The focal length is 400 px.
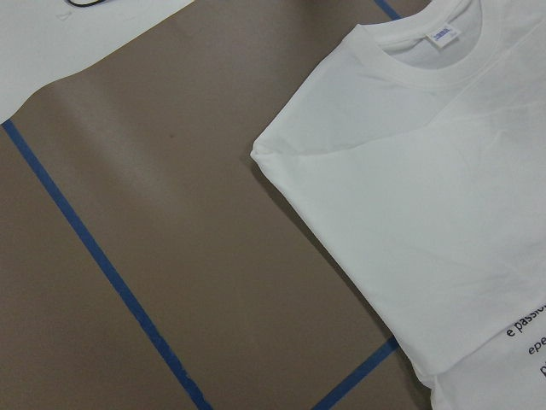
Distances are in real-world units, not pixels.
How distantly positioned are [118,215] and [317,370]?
0.23 m

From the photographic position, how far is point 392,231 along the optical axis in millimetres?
380

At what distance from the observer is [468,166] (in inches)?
15.69

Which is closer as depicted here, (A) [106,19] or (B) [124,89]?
(B) [124,89]

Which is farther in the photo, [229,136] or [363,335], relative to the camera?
[229,136]

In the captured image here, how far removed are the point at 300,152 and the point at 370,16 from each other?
18.1 cm

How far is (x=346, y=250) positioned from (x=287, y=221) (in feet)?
0.20

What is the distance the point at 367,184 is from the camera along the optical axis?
1.285ft

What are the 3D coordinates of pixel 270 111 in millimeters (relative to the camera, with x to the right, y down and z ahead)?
(-3, -99, 410)

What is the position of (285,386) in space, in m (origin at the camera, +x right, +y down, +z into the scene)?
(0.010, 0.156, 0.347)

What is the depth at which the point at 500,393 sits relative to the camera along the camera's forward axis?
1.128ft

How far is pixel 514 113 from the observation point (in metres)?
0.41

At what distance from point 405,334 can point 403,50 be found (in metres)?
0.29

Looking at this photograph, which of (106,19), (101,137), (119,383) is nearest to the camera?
(119,383)

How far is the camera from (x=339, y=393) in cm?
34.6

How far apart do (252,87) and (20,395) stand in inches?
14.07

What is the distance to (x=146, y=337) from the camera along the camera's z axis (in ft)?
1.16

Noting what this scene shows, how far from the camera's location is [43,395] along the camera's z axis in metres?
0.34

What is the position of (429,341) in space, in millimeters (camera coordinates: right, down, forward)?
(138, 118, 351)

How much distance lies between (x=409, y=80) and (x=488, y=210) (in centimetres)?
15.6

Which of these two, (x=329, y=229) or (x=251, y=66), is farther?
(x=251, y=66)

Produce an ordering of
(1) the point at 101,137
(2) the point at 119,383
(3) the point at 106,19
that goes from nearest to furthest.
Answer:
(2) the point at 119,383, (1) the point at 101,137, (3) the point at 106,19

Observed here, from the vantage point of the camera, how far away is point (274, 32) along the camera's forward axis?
0.43 metres
